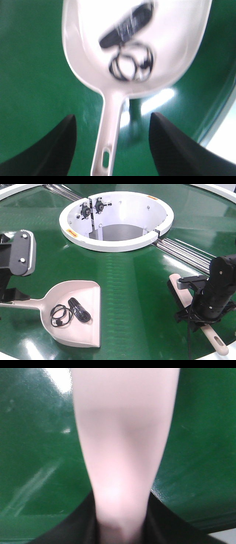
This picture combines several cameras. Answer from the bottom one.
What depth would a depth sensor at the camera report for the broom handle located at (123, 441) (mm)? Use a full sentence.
The estimated depth of the broom handle located at (123, 441) from the camera is 77 mm.
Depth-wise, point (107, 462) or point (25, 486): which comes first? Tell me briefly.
Depth-wise, of point (107, 462) and point (25, 486), the nearer is point (107, 462).
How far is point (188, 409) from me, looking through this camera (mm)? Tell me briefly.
The camera is separated from point (188, 409) by 144 mm.
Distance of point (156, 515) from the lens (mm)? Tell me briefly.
Along the camera's viewing axis, point (156, 515) is 89 mm out.
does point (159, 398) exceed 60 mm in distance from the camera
Yes.
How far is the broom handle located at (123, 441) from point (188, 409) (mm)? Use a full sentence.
The vector from the broom handle located at (123, 441) to point (188, 409) has a length of 90 mm.
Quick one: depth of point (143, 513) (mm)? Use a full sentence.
In this image, the depth of point (143, 513) is roughly 92 mm.
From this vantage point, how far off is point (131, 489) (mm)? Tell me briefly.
Point (131, 489) sits 81 mm from the camera.
